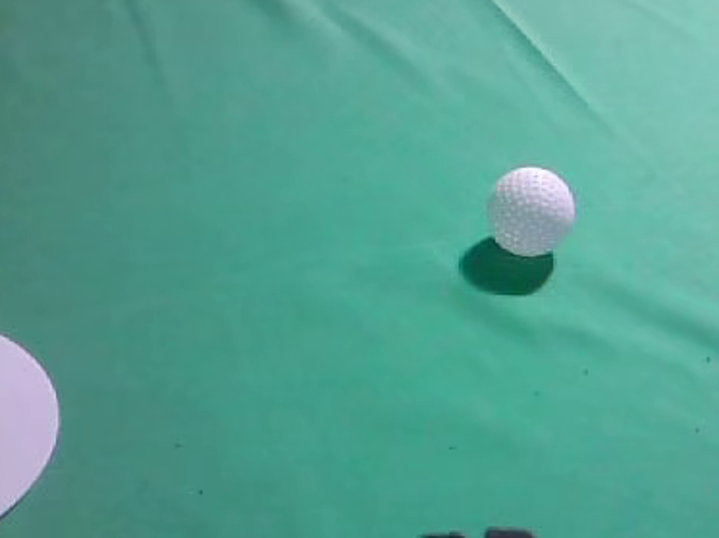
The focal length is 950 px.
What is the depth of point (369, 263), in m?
0.428
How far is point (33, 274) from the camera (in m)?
0.408
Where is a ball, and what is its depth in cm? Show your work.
Pixel: (531, 209)
Edge pixels: (488, 212), (575, 212)
Apparent span = 575 − 488 = 87 px
True span ≈ 3.8 cm
Depth = focal length × true span ÷ apparent span = 950 × 3.8 ÷ 87 = 41.5 cm
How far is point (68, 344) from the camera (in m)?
0.380
